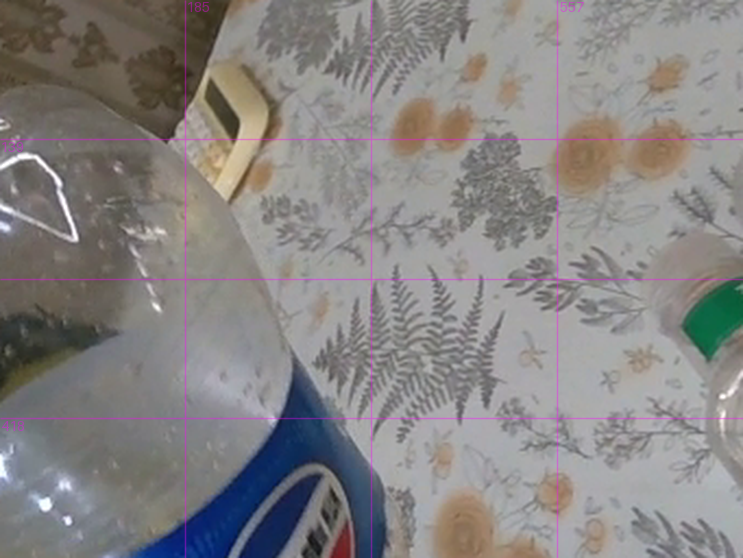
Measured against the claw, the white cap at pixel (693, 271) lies right.
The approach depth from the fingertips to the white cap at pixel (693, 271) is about 20.2cm.
